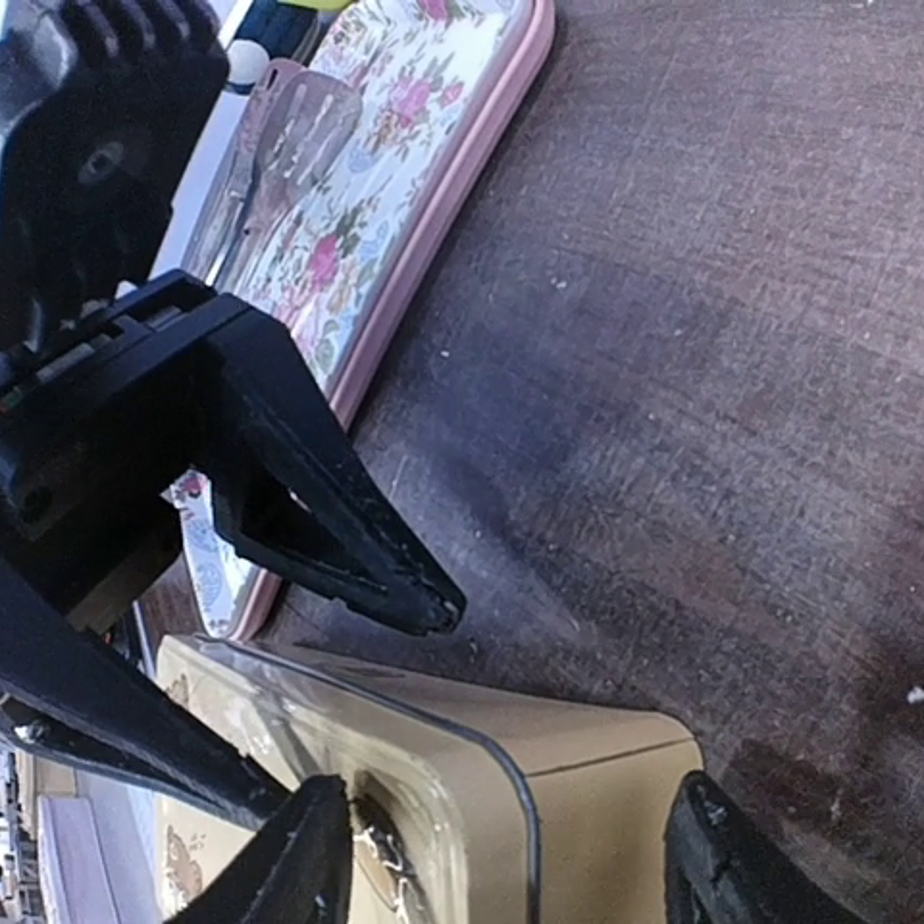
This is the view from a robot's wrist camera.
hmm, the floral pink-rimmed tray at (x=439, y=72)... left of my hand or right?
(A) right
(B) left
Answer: B
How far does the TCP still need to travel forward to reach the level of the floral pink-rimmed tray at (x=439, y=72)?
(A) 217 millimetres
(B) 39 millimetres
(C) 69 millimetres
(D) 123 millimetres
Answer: A
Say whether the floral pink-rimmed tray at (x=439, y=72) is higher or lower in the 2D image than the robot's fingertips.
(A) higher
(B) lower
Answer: A
